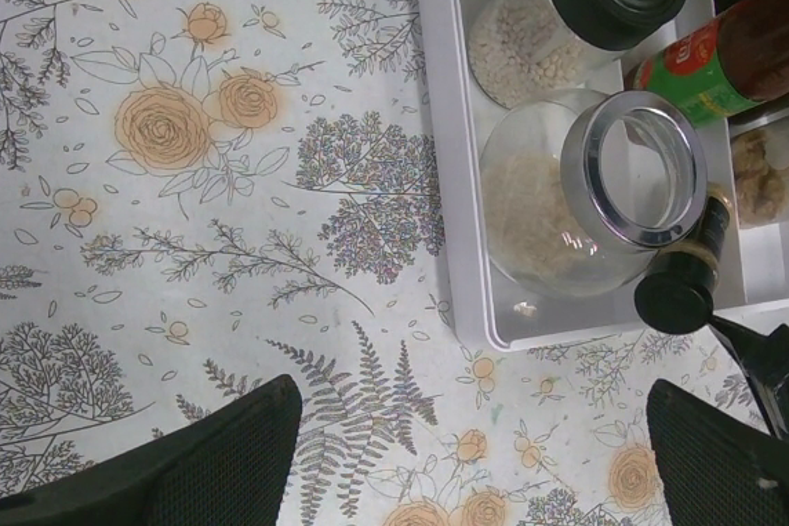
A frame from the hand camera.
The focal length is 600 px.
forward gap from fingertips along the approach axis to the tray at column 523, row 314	6 inches
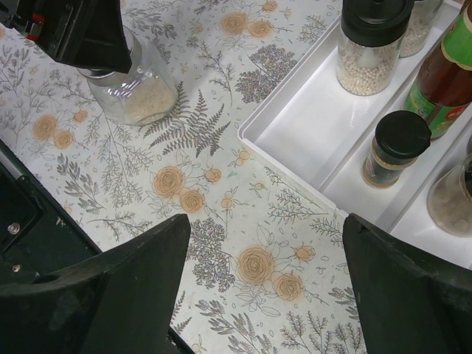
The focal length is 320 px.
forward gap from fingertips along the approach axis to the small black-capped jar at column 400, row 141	4 inches
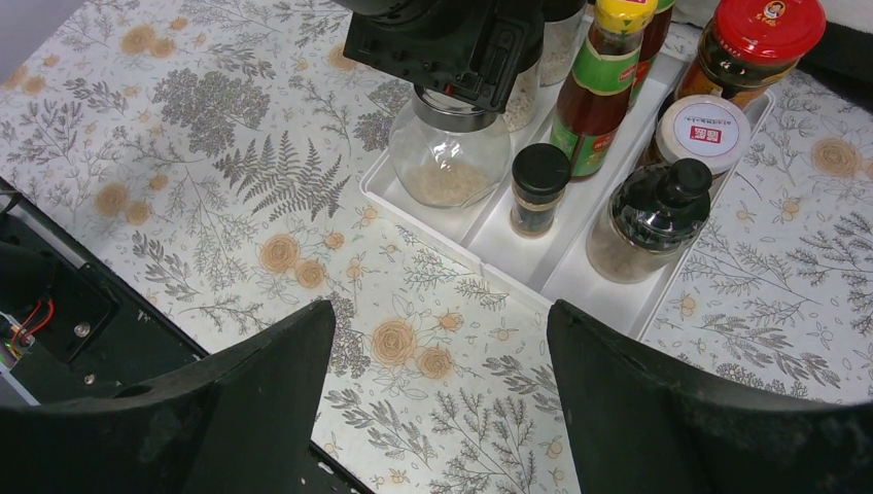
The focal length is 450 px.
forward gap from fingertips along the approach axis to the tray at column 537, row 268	6 inches
